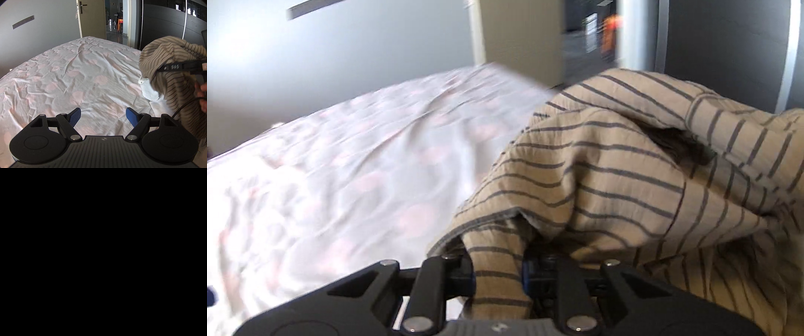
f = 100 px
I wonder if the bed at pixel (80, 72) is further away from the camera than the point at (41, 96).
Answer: Yep
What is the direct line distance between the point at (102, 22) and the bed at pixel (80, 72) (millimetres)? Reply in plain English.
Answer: Estimated: 1954 millimetres.
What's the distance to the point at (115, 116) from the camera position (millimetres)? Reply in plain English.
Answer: Depth: 329 millimetres.
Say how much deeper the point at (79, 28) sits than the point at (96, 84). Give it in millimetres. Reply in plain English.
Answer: It's 1065 millimetres farther away.
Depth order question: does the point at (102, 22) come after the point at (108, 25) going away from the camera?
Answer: Nope
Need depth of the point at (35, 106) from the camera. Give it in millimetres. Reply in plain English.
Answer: Looks like 366 millimetres.
